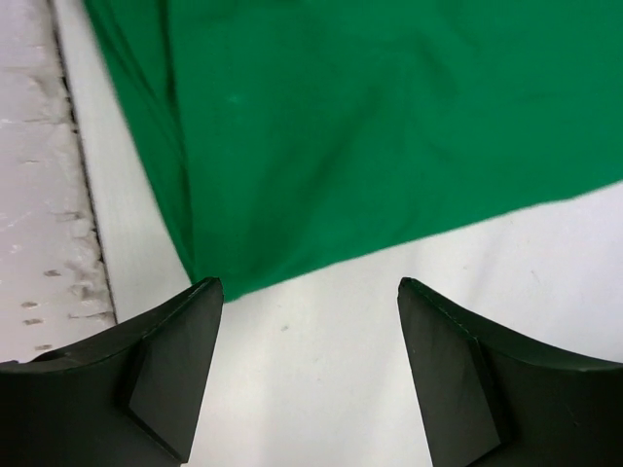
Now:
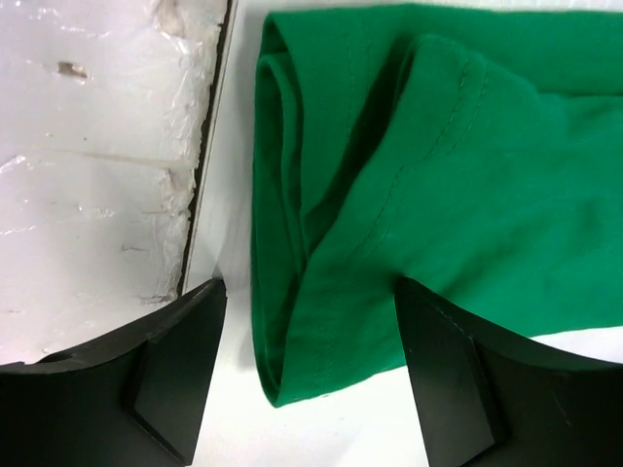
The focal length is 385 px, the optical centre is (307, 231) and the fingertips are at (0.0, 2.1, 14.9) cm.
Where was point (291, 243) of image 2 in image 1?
[166, 135]
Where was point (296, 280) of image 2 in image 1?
[185, 172]
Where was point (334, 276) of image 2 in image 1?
[212, 161]
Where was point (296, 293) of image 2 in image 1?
[188, 183]
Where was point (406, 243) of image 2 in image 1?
[260, 107]
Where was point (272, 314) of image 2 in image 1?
[180, 220]
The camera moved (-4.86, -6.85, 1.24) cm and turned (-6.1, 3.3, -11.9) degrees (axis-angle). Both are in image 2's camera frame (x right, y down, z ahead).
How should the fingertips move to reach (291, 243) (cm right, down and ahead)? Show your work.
Match in image 1: (166, 135)
Lens distortion: small
Corrected for the turn = (166, 135) rotated by (6.1, -3.3, 11.9) degrees = (163, 56)
Disparity in y = 56 - 243 = -187 px
Pixels from centre = 56 - 231 = -175 px
Depth = (focal length · move down - pixels from centre · move ahead) / disparity = (385 · (-6.85) - (-175) · 1.24) / (-187) = (-2637.25 - (-217)) / (-187) = -2420.25 / (-187) = 12.9 cm
Right of the camera = (x - centre x) · depth / focal length = (291 - 307) · 12.9 / 385 = -0.5 cm
Down from the camera = (y - centre y) · depth / focal length = (243 - 231) · 12.9 / 385 = 0.4 cm
Offset = (right, down, depth) - fingertips = (-0.5, 0.4, 12.9) - (0.0, 2.1, 14.9) = (-0.5, -1.7, -2.0) cm
Would closing now pinch that exact spot? no
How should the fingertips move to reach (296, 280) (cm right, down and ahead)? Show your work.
Match in image 1: (185, 172)
Lens distortion: small
Corrected for the turn = (185, 172) rotated by (6.1, -3.3, 11.9) degrees = (177, 100)
Disparity in y = 100 - 280 = -180 px
Pixels from centre = 100 - 231 = -131 px
Depth = (focal length · move down - pixels from centre · move ahead) / disparity = (385 · (-6.85) - (-131) · 1.24) / (-180) = (-2637.25 - (-162.44)) / (-180) = -2474.81 / (-180) = 13.7 cm
Right of the camera = (x - centre x) · depth / focal length = (296 - 307) · 13.7 / 385 = -0.4 cm
Down from the camera = (y - centre y) · depth / focal length = (280 - 231) · 13.7 / 385 = 1.7 cm
Offset = (right, down, depth) - fingertips = (-0.4, 1.7, 13.7) - (0.0, 2.1, 14.9) = (-0.4, -0.4, -1.2) cm
Would closing now pinch that exact spot? maybe
